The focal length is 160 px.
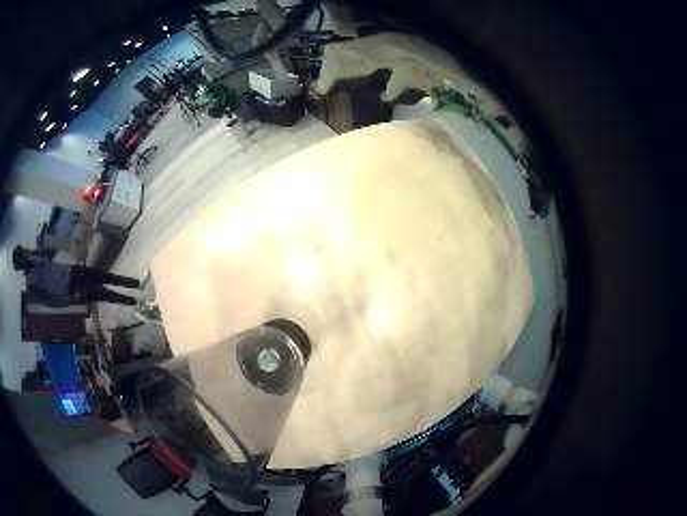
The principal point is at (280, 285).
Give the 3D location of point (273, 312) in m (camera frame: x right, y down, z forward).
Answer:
(-0.012, 0.054, 0.319)

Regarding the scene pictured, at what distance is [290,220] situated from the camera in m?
0.32

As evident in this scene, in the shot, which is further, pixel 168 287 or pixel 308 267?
pixel 168 287

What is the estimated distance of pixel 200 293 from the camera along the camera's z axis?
375mm

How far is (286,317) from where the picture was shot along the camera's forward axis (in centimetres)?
31.2

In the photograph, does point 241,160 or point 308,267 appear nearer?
point 308,267

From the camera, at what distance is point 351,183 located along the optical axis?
0.29 meters

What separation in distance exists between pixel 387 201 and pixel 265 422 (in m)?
0.40

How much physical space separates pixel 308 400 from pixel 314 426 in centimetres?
7.4

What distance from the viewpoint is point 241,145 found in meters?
1.26

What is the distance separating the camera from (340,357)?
0.910 feet

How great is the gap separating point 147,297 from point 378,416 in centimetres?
212.0

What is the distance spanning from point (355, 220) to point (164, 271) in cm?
52.6

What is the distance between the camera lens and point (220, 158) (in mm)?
1325

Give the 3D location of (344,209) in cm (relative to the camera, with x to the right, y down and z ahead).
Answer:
(13.1, -15.5, 29.2)

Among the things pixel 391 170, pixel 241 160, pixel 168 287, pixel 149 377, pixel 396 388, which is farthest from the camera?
pixel 241 160

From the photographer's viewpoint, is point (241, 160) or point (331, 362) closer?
point (331, 362)

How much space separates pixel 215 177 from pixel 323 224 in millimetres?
1547

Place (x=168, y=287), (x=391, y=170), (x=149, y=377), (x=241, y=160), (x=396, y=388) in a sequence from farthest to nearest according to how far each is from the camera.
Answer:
(x=241, y=160) → (x=168, y=287) → (x=391, y=170) → (x=396, y=388) → (x=149, y=377)

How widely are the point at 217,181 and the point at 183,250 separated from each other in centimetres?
129.9

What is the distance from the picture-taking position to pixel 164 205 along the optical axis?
1.52 metres

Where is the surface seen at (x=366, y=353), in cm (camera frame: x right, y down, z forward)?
(16.1, 12.6, 26.4)

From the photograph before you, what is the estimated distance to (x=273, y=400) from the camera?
0.12m
